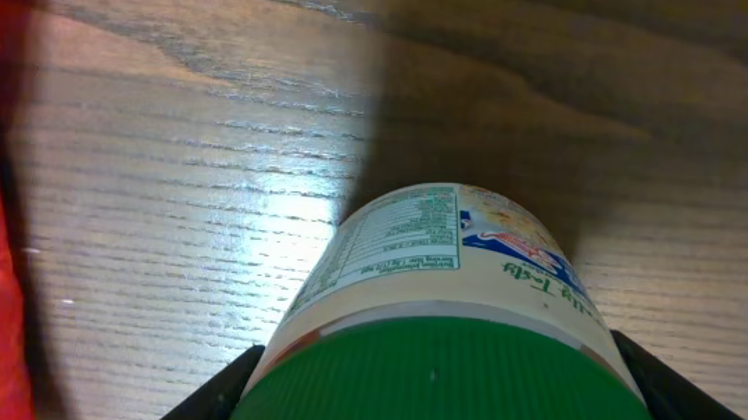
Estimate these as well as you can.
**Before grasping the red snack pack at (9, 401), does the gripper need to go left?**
yes

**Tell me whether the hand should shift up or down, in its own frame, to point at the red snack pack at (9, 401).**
down

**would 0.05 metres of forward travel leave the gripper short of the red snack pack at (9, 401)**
no

